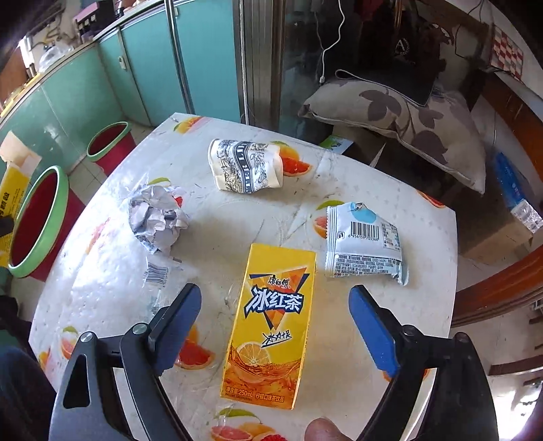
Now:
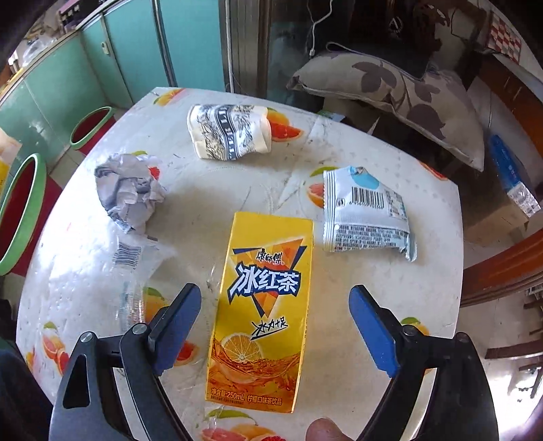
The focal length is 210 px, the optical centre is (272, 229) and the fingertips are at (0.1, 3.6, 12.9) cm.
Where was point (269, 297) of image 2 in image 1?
[277, 314]
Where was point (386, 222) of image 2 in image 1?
[380, 252]
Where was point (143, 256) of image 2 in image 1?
[170, 276]
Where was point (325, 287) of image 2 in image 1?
[326, 306]
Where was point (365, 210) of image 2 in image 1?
[362, 242]
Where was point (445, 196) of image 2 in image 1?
[441, 224]
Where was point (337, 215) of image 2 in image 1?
[337, 247]
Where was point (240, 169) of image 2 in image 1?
[254, 202]
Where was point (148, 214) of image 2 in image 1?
[173, 239]
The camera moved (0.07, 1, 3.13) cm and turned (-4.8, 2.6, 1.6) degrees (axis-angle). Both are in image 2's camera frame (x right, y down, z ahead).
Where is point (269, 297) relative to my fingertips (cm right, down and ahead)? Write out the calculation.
In image 1: (277, 314)
Lens distortion: small
With the camera's turn undone = (277, 314) rotated by (4.8, -2.6, -1.6) degrees = (270, 294)
Disparity in y = 294 - 297 = -3 px, too small to triangulate
Estimated depth ≈ 12.1 cm
Right of the camera ≈ -0.2 cm
Down from the camera ≈ 4.1 cm
Offset = (right, down, depth) - fingertips = (-0.2, 4.1, 12.1) - (0.1, 3.6, 12.9) = (-0.3, 0.5, -0.8) cm
If I closed now, would that point be between the fingertips? yes
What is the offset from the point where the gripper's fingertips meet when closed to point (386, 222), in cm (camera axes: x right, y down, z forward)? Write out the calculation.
In image 1: (380, 252)
Lens distortion: noticeable, but triangulation still works here
With the camera's turn undone = (380, 252) rotated by (4.8, -2.6, -1.6) degrees = (368, 231)
Disparity in x = 368 - 386 = -18 px
Pixels from centre = 368 - 272 = 96 px
Depth = (focal length · move right - pixels from centre · move ahead) / disparity = (210 · 0.07 - 96 · 3.13) / (-18) = (14.7 - 300.48) / (-18) = -285.78 / (-18) = 15.9 cm
Right of the camera ≈ 9.7 cm
Down from the camera ≈ -0.6 cm
Offset = (right, down, depth) - fingertips = (9.7, -0.6, 15.9) - (0.1, 3.6, 12.9) = (9.6, -4.2, 3.0) cm
If I closed now, would that point be between the fingertips? no
